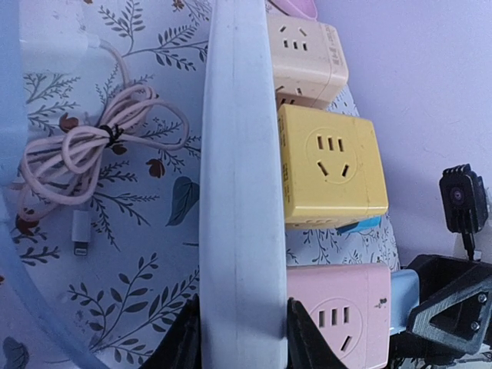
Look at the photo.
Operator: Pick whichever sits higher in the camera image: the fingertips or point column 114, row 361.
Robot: In the camera image, the fingertips appear higher than point column 114, row 361.
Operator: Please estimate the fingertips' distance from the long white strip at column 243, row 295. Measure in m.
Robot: 0.021 metres in a straight line.
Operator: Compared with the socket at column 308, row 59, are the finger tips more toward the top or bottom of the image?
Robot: The finger tips are closer to the bottom edge than the socket at column 308, row 59.
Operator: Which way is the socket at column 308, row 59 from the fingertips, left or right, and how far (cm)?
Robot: Something like 3.9 centimetres to the right.
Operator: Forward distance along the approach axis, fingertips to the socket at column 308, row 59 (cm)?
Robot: It's 10.2 centimetres.
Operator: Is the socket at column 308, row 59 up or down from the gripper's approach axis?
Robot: It's up in the gripper's frame.
